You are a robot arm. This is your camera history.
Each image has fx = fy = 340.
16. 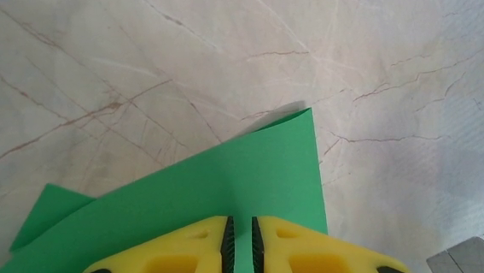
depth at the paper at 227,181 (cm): 9.2
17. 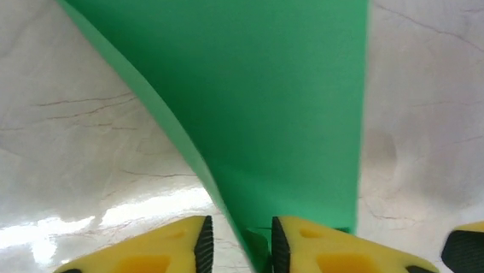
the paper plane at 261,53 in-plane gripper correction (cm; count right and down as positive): 0.7, -3.7
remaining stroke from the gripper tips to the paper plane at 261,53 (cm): 4.5
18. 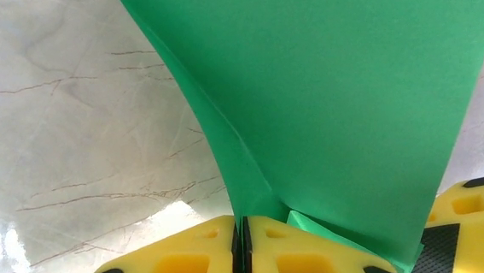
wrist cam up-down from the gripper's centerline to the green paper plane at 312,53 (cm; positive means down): -4.8
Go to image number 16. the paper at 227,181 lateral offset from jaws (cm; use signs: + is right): -0.4
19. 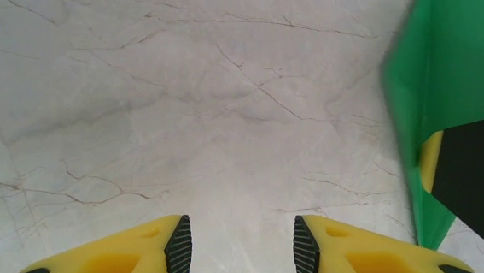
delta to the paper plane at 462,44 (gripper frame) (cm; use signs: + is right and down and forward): 14.4, -1.3, 14.2
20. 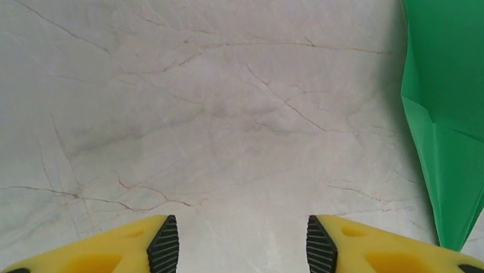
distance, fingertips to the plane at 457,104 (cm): 18.2
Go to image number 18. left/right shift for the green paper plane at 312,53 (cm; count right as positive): 1.7
